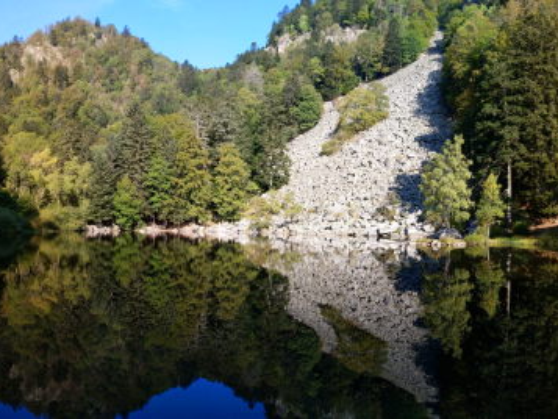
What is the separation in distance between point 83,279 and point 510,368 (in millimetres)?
15778

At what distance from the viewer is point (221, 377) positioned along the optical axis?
9.24 metres

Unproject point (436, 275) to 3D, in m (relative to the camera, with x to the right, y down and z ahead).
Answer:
(5.93, 2.50, 22.43)

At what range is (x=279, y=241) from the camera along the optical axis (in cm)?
4738

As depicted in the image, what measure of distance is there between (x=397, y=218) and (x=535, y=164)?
12881 mm

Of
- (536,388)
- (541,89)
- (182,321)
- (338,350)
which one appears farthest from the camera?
(541,89)

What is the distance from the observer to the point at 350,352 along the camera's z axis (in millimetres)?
10778

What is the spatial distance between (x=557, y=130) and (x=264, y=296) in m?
33.8

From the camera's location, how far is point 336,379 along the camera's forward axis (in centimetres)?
908

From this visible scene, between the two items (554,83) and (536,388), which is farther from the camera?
(554,83)

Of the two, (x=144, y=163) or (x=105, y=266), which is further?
(x=144, y=163)

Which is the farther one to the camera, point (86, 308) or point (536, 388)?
point (86, 308)

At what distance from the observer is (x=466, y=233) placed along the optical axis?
45.1 m

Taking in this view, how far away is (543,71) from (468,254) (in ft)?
66.9

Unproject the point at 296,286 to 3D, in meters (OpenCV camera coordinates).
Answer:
(0.57, 2.57, 19.89)

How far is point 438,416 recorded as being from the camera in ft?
23.9

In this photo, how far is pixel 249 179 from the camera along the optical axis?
69.7 metres

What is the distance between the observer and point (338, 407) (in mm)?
7798

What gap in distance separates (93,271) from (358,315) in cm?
1327

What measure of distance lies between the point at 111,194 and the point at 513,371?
213 ft

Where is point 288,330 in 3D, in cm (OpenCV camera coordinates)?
(20, 255, 1258)

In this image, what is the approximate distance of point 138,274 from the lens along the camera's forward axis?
2297 centimetres

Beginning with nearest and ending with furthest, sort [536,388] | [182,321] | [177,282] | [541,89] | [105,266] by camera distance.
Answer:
[536,388] < [182,321] < [177,282] < [105,266] < [541,89]
